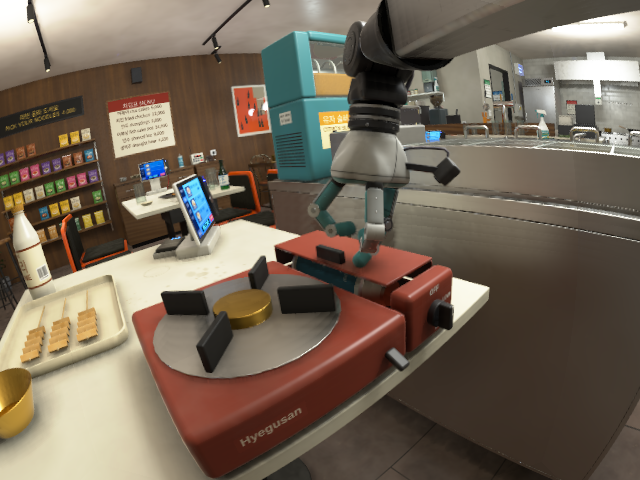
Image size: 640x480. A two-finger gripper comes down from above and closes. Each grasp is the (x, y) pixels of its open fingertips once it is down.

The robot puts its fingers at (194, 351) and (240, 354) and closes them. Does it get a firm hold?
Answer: Yes

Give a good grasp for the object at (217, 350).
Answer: [[195, 350], [243, 349]]

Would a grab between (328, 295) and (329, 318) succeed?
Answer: Yes

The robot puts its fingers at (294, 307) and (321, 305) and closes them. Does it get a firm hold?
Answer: No

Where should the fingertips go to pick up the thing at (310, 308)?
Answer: [[272, 309], [345, 303]]

